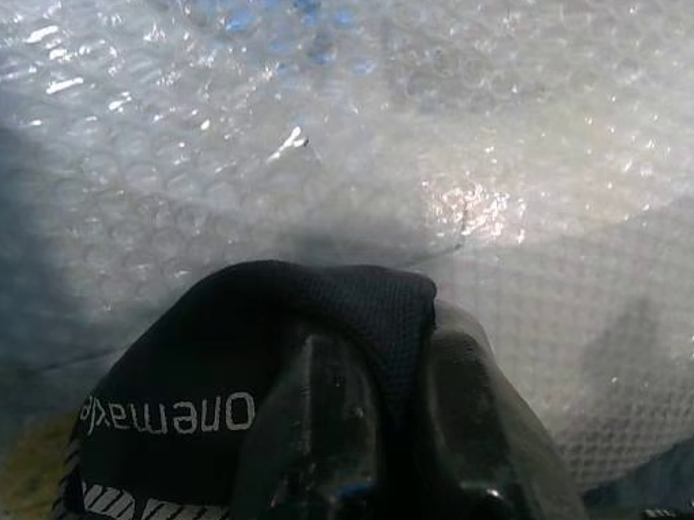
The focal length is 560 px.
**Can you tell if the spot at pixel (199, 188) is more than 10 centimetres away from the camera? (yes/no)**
Yes

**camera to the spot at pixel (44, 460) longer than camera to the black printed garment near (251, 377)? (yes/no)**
Yes

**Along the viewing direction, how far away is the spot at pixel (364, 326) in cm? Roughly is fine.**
About 7 centimetres

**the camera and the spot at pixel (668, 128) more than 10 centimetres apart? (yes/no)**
Yes

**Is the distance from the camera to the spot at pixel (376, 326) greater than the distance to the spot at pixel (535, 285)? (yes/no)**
No

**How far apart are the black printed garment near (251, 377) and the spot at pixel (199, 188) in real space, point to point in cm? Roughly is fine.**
About 6 centimetres

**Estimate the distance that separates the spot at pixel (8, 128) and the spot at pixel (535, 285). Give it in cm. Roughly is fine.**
About 17 centimetres

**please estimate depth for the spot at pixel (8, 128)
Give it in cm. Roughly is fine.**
About 13 centimetres

